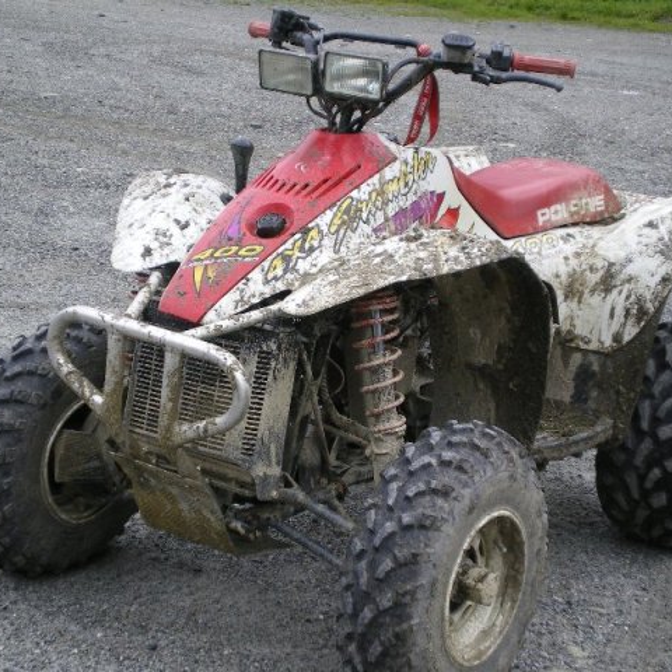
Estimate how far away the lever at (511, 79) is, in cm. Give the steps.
Endpoints: (471, 76), (563, 85)
Real span ≈ 18.0 cm
Span in pixels = √((563 − 471)² + (85 − 76)²) = 92 px
Focal length ≈ 1600 px
Distance from the camera = focal length × real span / span in pixels = 1600 × 18.0 / 92 = 313.0 cm
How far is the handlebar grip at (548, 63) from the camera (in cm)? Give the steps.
Endpoints: (512, 61), (576, 70)
Real span ≈ 12.7 cm
Span in pixels = √((576 − 512)² + (70 − 61)²) = 65 px
Distance from the camera = focal length × real span / span in pixels = 1600 × 12.7 / 65 = 312.6 cm
